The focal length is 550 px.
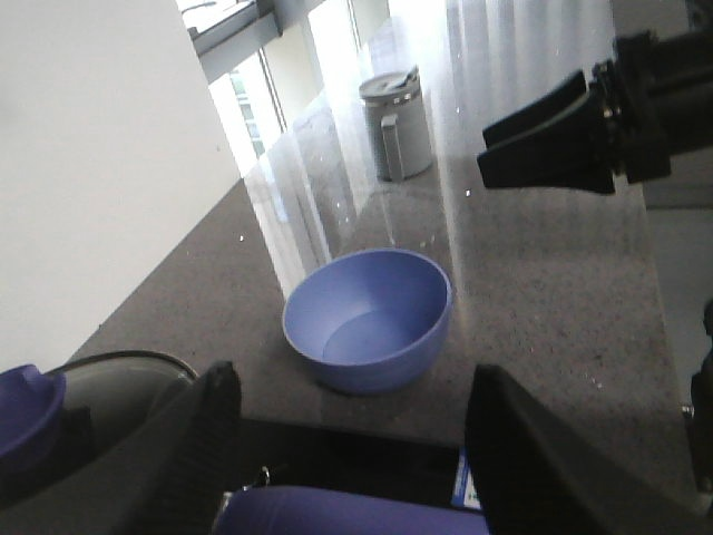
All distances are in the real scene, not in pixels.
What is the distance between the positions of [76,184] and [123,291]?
0.140m

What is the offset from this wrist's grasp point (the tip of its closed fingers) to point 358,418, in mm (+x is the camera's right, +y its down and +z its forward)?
(1, 109, 334)

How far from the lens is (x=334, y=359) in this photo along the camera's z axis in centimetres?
49.4

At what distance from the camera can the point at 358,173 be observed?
82.5cm

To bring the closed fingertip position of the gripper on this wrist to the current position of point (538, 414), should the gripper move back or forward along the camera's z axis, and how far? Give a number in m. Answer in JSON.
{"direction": "back", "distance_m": 0.024}

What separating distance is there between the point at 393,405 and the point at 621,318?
21.2 cm

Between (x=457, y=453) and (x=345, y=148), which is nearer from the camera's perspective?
(x=457, y=453)

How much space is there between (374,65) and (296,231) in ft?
2.225

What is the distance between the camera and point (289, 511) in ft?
0.747

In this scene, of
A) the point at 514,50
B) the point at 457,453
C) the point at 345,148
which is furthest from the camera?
the point at 514,50

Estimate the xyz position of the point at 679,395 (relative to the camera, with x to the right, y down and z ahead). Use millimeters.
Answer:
(237, 110, 408)

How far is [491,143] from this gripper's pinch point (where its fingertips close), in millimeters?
262

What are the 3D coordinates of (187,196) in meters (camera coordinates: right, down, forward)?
(-0.239, -0.068, 0.778)

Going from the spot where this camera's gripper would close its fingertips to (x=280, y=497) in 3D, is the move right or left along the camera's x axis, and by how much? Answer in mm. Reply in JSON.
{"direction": "left", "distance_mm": 32}

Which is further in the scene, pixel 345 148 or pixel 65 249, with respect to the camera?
pixel 345 148

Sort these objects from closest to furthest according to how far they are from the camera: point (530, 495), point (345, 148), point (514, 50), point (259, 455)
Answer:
point (530, 495) < point (259, 455) < point (345, 148) < point (514, 50)

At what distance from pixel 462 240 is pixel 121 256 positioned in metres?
0.407

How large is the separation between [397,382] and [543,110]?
0.765ft

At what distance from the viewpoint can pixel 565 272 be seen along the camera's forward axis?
1.790 ft

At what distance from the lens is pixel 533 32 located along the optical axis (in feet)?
3.913

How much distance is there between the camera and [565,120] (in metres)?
0.274

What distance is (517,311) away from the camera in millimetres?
515

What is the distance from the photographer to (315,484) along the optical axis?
40.9cm

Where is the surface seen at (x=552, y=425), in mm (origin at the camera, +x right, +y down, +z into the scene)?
(31, 29, 89)

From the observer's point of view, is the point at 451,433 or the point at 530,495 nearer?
the point at 530,495

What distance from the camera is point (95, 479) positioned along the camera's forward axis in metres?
0.070

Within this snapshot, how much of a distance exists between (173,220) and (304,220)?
18.0cm
